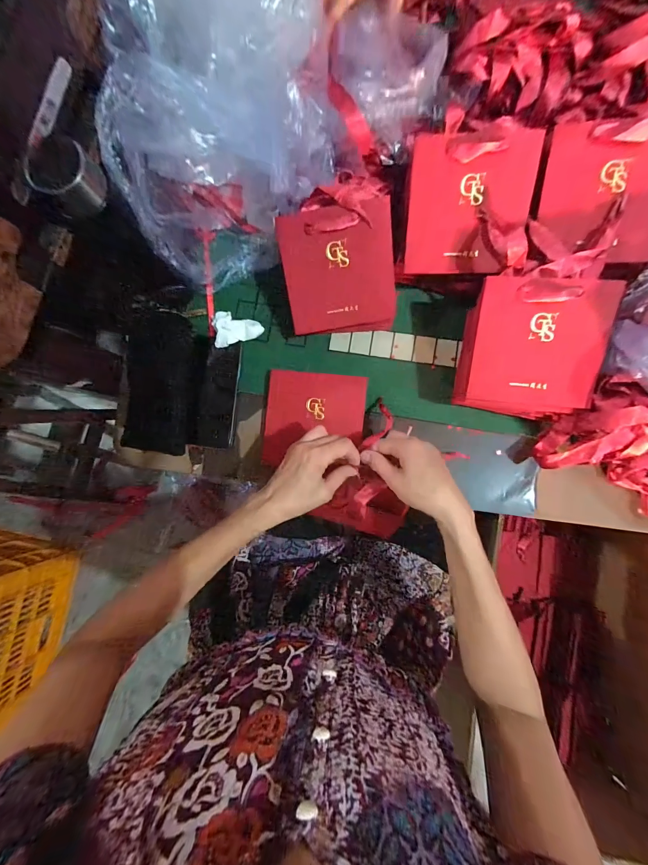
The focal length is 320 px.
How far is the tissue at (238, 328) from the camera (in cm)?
46.8
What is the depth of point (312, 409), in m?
0.448
